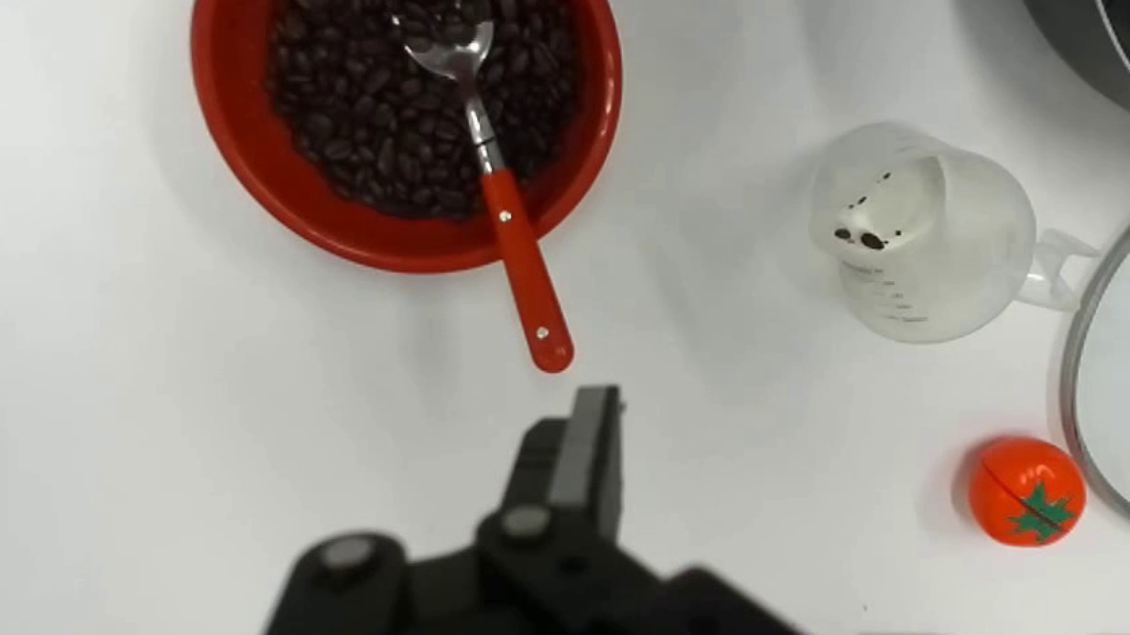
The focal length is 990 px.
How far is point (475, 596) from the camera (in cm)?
11.0
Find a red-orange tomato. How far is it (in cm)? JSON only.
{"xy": [1027, 485], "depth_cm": 51.3}
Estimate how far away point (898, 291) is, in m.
0.44
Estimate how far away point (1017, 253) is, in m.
0.42
